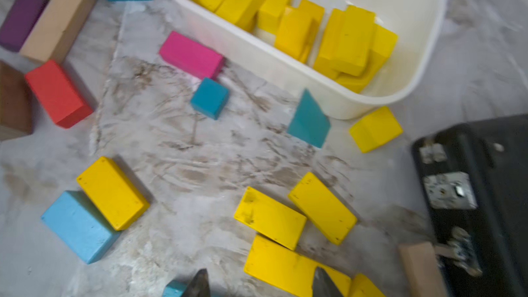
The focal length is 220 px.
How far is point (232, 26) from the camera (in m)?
0.18
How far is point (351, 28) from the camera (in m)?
0.21
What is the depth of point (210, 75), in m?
0.22
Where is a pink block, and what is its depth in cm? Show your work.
Position in the image: (181, 51)
Edges: (164, 43), (219, 71)
Span in pixels = √((219 - 164)² + (71 - 43)²) = 62 px
Real span ≈ 6.2 cm
Depth = focal length × real span / span in pixels = 220 × 6.2 / 62 = 22.0 cm
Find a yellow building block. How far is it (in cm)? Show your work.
Position in the image: (109, 189)
Edges: (90, 166), (135, 220)
Span in pixels = √((135 - 90)² + (220 - 166)²) = 70 px
Real span ≈ 6.1 cm
Depth = focal length × real span / span in pixels = 220 × 6.1 / 70 = 19.2 cm
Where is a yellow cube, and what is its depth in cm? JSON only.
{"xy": [377, 128], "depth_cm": 20.8}
